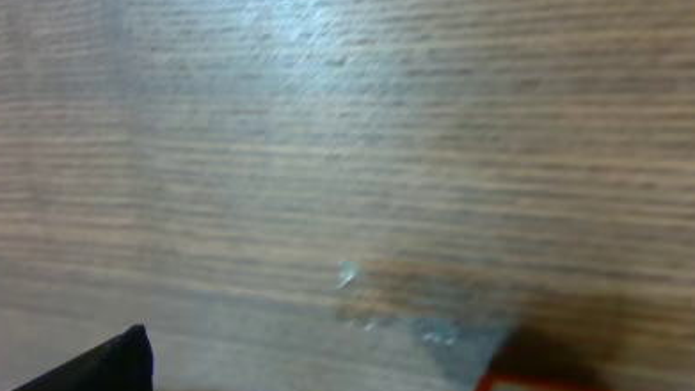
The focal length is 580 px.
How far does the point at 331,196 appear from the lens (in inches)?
5.48

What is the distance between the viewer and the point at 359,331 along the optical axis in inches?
5.68

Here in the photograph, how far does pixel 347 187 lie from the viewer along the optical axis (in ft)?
0.448

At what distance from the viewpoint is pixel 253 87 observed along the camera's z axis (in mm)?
143

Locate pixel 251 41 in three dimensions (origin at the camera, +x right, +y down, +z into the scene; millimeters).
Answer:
(-22, -37, 140)

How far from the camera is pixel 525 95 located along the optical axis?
11.3cm

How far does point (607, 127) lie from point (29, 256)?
0.173 m

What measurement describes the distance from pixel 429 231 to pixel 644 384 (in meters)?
0.055

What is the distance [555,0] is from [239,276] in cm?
10.3

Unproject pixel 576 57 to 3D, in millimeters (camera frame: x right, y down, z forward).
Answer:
(45, -27, 107)

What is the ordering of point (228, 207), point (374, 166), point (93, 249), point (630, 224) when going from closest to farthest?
point (630, 224) < point (374, 166) < point (228, 207) < point (93, 249)

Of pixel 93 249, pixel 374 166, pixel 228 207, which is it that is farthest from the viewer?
pixel 93 249

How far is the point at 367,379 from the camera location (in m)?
0.146

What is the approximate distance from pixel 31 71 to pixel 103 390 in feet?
0.394

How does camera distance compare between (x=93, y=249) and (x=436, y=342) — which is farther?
(x=93, y=249)

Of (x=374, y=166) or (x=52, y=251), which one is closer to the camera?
(x=374, y=166)

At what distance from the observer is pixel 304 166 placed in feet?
0.462

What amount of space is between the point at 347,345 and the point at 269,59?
72 mm

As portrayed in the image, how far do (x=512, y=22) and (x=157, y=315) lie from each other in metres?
0.126

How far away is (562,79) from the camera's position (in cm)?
10.9

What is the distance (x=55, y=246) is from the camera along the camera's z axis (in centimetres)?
18.6

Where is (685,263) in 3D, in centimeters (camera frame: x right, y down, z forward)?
(6.6, 1.4, 10.6)

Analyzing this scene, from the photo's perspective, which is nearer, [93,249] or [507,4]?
[507,4]
